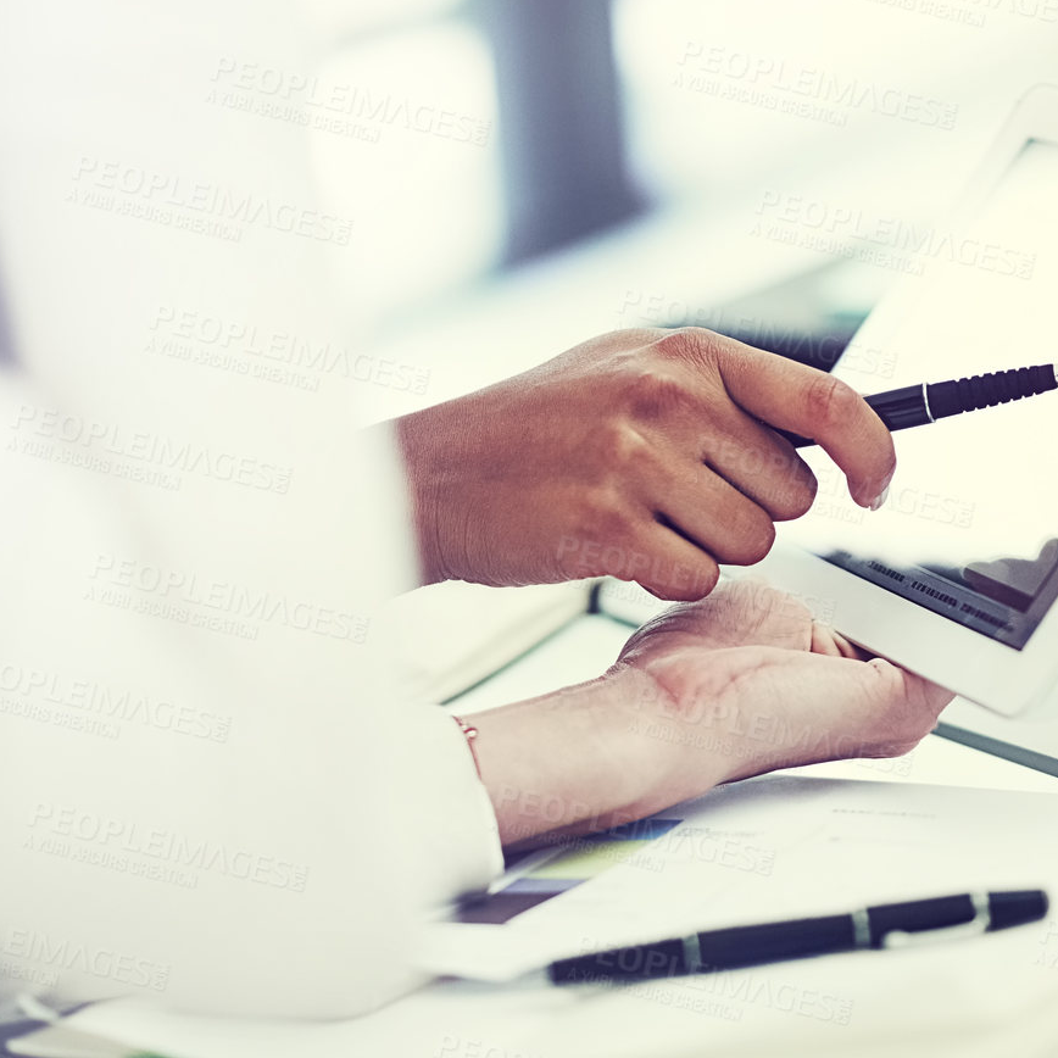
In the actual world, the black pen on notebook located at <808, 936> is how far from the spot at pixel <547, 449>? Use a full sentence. The distance separating the black pen on notebook located at <808, 936> and the spot at pixel <547, 449> is roughly 6.9 in.
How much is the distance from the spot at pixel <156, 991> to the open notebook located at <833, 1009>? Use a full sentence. The open notebook located at <833, 1009> lies at a distance from the spot at pixel <156, 991> of about 7.8 in.
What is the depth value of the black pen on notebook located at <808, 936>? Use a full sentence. The camera sees the black pen on notebook located at <808, 936> at a depth of 20.5 in.
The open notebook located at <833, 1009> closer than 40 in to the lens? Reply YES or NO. YES.
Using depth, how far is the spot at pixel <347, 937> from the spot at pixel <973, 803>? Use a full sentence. The distance from the spot at pixel <347, 937> to the spot at pixel <973, 803> is 7.2 in.
